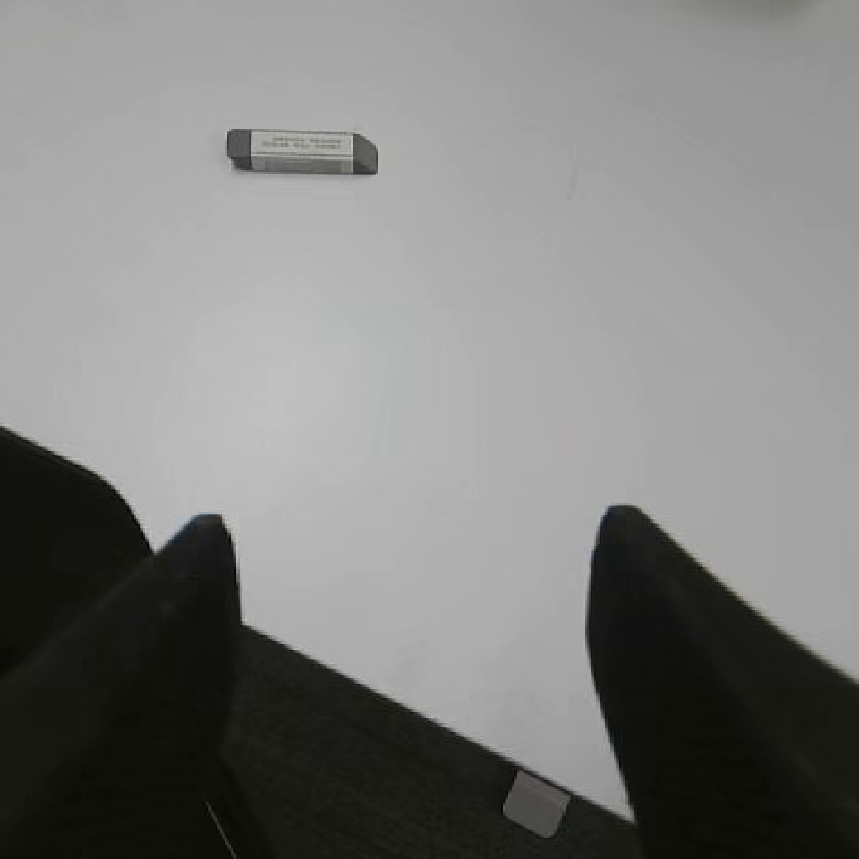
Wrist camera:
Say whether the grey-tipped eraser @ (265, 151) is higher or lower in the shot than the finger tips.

higher

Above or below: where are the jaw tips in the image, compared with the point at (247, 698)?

above

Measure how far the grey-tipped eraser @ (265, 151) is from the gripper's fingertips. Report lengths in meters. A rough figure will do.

0.29 metres

